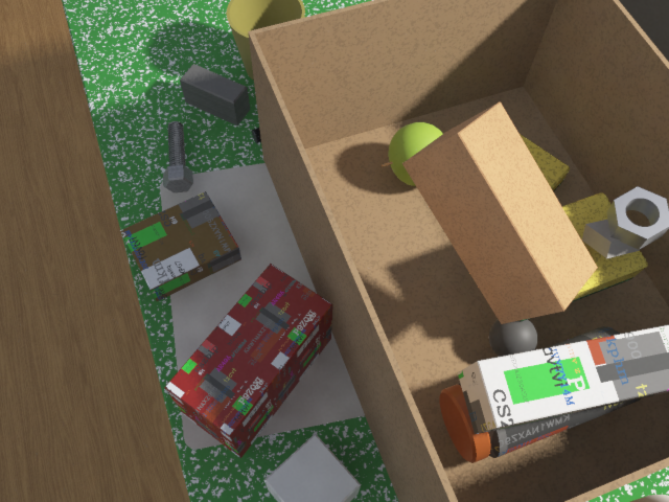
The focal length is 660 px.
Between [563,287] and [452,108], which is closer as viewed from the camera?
[563,287]

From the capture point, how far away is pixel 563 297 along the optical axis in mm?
454

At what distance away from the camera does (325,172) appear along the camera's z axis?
66.4 centimetres

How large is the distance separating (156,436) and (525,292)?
3.378ft

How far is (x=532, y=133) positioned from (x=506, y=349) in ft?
0.851

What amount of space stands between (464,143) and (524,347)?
0.198 m

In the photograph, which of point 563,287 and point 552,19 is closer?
point 563,287

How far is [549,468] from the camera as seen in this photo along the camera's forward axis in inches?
20.95

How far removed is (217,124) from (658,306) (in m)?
0.463

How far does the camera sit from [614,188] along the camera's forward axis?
0.625m

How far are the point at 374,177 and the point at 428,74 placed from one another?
11.2 cm

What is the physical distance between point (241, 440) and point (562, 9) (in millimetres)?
479

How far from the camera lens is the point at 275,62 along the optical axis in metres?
0.557

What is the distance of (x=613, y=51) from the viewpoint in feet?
1.866

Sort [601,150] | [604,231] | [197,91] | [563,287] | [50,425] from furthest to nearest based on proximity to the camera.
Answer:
[50,425] > [197,91] > [601,150] > [604,231] > [563,287]

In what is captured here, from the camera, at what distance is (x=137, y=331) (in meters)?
1.412

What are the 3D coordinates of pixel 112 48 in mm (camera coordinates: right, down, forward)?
(-248, -226, 740)

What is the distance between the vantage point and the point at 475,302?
599mm

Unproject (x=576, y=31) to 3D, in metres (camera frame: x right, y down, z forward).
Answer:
(0.222, -0.201, 0.608)

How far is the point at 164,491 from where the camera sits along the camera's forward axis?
1.260 m

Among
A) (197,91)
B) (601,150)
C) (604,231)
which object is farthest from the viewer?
(197,91)

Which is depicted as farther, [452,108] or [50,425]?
[50,425]

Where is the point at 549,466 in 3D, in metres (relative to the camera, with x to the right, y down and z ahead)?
(0.173, 0.174, 0.532)
